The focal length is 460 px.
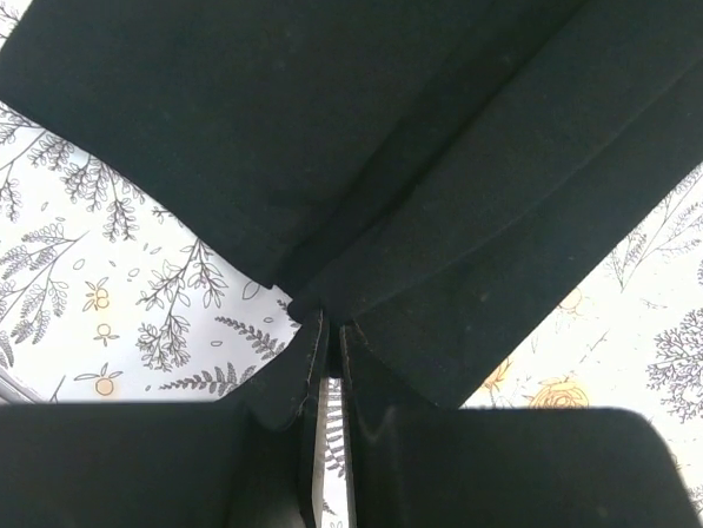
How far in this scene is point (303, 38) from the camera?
169 millimetres

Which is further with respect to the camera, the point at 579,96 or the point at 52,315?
the point at 52,315

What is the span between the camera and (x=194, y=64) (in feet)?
0.560

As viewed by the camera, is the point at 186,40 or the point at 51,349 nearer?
the point at 186,40

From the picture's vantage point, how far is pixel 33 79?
16.9 cm

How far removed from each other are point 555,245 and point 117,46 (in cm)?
18.5

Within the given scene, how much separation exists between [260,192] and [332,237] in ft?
0.110

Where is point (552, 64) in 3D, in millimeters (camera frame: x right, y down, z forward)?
(72, -72, 167)

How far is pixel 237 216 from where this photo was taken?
18.4 cm

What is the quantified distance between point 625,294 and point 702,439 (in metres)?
0.083

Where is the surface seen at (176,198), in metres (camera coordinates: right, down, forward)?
(-0.071, -0.026, 0.184)

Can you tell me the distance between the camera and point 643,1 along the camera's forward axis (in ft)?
0.514

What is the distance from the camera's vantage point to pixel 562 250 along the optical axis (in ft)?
0.616

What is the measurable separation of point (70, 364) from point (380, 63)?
0.605 feet

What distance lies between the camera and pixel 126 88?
17.2 cm

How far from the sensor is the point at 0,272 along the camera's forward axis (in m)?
0.191

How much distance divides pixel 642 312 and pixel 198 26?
0.215 metres

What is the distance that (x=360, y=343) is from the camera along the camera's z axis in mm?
114

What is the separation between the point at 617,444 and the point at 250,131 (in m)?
0.168

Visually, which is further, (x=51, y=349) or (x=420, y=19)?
(x=51, y=349)

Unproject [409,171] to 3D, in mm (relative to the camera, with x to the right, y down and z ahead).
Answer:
(22, -36, 180)
